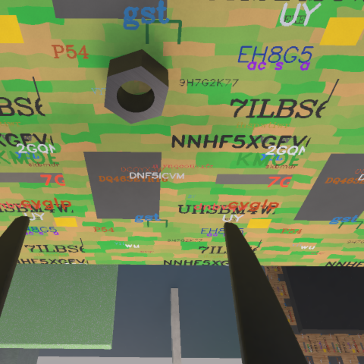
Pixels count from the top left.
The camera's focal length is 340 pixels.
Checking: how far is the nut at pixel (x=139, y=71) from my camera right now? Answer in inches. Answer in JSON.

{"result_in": 7.8}

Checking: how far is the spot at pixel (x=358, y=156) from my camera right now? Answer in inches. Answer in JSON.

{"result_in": 11.7}

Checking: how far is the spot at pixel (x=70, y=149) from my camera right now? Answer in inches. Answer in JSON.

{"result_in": 10.6}

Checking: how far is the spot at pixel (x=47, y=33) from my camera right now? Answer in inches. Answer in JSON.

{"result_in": 7.8}

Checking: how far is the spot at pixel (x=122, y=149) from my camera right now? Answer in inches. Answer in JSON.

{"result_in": 10.8}

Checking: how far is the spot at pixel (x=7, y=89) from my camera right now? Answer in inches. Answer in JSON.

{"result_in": 8.8}

